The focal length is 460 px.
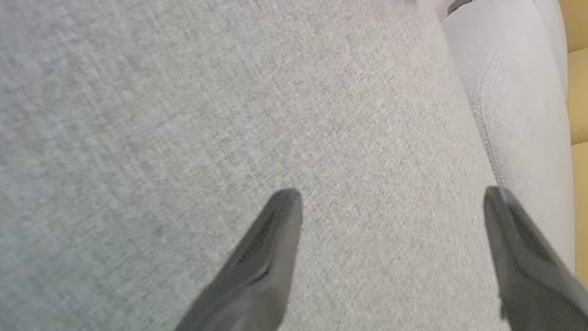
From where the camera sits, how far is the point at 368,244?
0.620ft

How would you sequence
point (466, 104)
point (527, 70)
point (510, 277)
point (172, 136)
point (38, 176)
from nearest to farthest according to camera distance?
point (510, 277), point (38, 176), point (172, 136), point (466, 104), point (527, 70)

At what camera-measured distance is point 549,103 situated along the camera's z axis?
902 mm

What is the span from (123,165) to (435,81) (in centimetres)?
23.1

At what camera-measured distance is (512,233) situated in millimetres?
83

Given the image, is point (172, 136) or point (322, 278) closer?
point (172, 136)

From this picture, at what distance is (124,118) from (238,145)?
35 millimetres

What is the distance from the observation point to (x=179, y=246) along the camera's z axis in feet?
0.421

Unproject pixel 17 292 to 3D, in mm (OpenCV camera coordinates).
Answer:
(-54, 25, 103)

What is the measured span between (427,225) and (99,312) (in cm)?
16.6

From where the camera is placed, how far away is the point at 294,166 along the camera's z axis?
0.165 metres

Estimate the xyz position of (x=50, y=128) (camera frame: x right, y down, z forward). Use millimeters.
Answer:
(-52, -8, 112)

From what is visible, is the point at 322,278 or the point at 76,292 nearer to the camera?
the point at 76,292

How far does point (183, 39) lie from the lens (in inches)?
5.57

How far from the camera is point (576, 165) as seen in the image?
4.553 feet

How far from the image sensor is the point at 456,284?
247 mm

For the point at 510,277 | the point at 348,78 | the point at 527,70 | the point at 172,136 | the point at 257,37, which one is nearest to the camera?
the point at 510,277

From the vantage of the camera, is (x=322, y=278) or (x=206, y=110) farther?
(x=322, y=278)

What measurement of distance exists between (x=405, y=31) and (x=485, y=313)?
7.27 inches

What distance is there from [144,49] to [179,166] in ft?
0.107

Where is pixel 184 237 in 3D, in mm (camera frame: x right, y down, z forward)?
(-28, 19, 130)

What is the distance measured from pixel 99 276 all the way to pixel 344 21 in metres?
0.150

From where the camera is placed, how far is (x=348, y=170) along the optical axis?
0.188m
